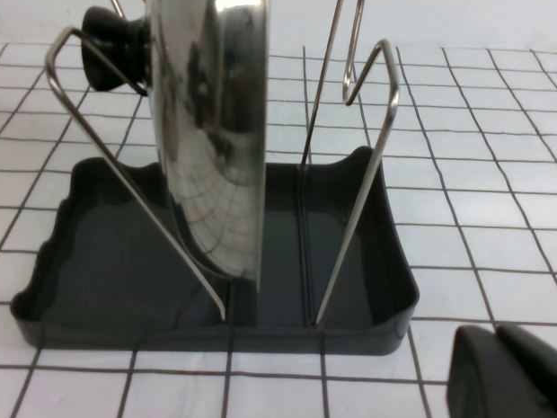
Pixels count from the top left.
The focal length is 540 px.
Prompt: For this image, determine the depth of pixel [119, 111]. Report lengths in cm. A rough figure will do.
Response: 47 centimetres

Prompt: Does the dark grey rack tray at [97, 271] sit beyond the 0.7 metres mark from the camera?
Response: nope

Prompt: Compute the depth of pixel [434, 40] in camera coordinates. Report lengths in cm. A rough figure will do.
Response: 59 centimetres

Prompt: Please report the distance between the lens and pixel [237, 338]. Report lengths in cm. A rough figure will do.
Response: 29 centimetres

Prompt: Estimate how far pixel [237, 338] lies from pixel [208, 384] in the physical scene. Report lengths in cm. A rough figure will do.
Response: 3 centimetres

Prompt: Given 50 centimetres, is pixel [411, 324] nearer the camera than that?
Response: yep

